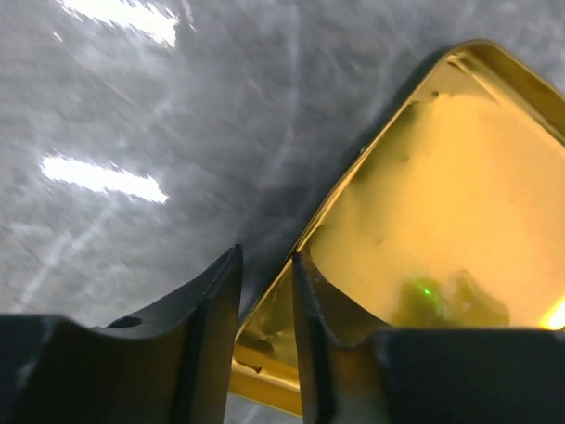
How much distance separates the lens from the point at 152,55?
0.390 feet

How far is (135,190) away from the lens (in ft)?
0.45

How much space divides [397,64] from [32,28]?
4.77 inches

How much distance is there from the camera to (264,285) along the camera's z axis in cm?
16.2

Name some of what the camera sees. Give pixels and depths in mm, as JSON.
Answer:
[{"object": "gold lid", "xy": [449, 203], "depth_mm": 157}]

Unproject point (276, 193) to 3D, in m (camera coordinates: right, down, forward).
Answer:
(-0.003, -0.007, 0.145)

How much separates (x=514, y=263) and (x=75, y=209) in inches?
7.70

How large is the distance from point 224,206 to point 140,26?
0.07 m

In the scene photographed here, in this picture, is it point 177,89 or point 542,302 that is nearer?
point 177,89

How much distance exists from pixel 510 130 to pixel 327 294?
0.11 metres

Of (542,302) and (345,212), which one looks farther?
(542,302)

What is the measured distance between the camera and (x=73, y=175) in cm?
13.0

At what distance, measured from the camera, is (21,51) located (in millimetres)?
113

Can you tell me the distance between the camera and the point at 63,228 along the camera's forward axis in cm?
13.7

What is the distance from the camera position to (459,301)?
0.18 meters

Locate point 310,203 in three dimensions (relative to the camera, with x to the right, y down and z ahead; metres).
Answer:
(0.011, -0.003, 0.149)

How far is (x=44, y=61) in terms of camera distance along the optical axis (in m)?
0.12

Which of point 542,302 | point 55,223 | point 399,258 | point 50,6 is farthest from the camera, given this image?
point 542,302
